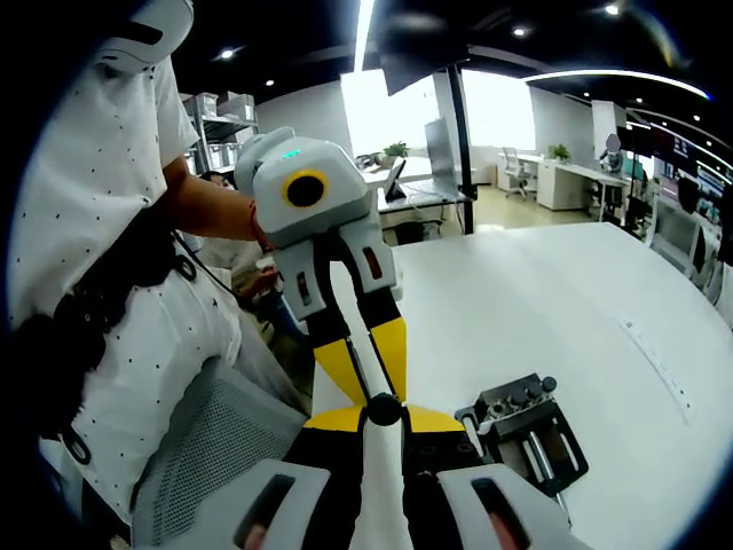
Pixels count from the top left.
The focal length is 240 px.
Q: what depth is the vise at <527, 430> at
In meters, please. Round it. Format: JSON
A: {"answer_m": 0.19}
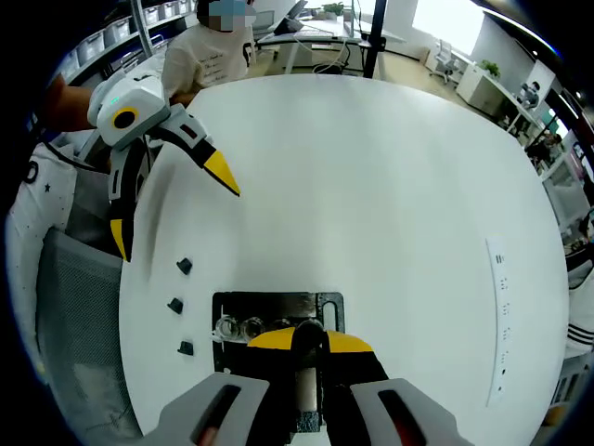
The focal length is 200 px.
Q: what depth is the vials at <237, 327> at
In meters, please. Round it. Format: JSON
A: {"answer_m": 0.14}
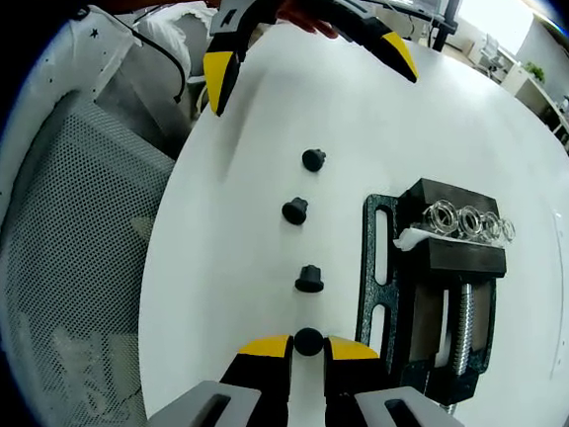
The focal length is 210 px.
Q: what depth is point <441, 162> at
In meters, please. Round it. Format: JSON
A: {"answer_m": 0.17}
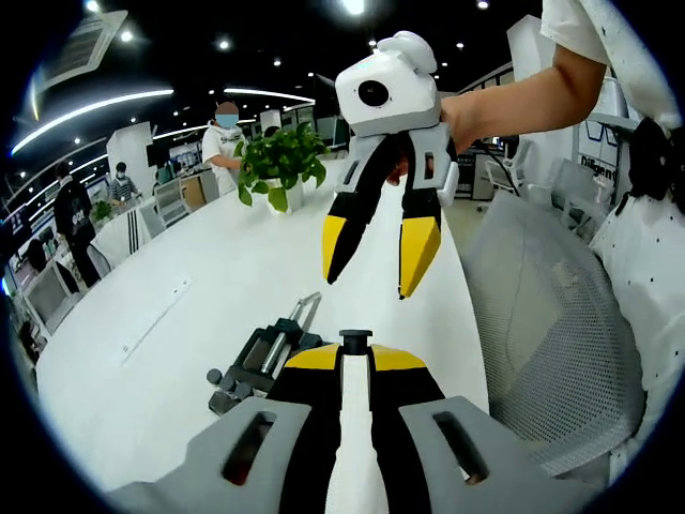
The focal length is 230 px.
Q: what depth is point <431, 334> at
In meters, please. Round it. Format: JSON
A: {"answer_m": 0.28}
